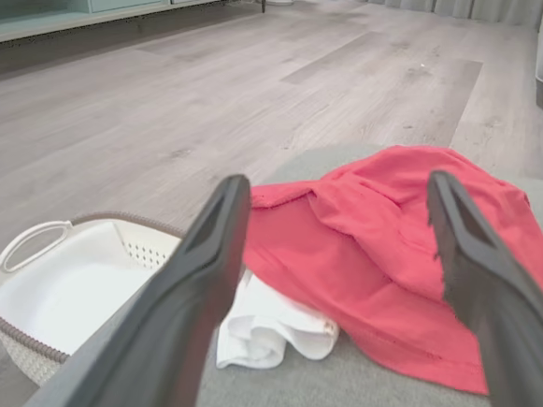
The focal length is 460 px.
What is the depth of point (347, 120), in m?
1.540
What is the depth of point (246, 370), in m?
0.251
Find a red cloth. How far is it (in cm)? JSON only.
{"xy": [341, 238], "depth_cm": 28.8}
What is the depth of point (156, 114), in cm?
145.1
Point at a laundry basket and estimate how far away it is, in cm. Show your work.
Pixel: (47, 298)
Endpoints: (0, 339), (127, 214)
Span in pixels = √((127 - 0)² + (339 - 214)²) = 178 px
Physical span ≈ 24.2 cm
Distance from the camera = focal length × physical span / span in pixels = 460 × 24.2 / 178 = 62.5 cm
